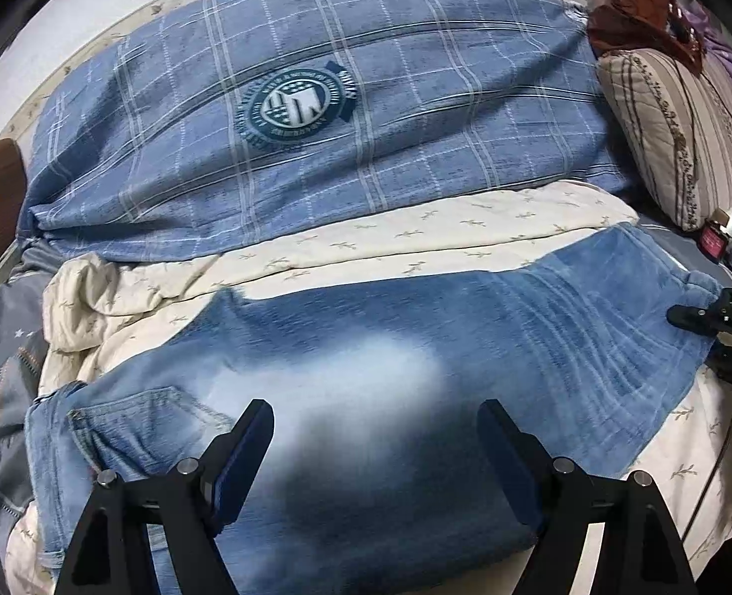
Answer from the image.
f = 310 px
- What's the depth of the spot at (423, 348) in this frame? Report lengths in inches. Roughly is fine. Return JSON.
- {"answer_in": 8}
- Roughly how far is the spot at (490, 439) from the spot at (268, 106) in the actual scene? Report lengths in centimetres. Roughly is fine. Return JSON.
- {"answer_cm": 41}
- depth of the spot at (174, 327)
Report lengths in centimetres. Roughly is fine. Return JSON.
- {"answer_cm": 28}
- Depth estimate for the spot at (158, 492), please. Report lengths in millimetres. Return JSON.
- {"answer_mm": 55}
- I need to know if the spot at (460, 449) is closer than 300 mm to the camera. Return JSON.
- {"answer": true}
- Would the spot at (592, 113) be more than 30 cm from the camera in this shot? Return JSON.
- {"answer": true}
